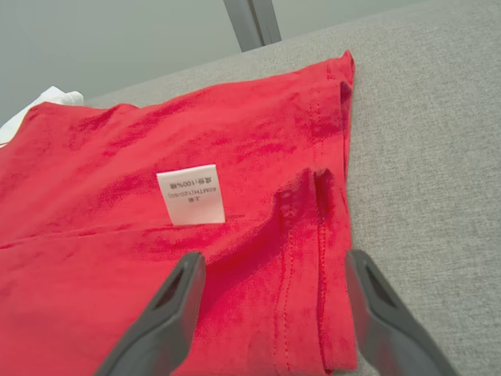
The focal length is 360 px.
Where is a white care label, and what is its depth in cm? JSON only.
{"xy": [190, 186], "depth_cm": 16.0}
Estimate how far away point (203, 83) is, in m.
0.316
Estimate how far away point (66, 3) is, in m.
0.576
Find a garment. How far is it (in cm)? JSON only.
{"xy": [65, 246], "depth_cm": 19.4}
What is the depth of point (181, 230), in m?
0.177
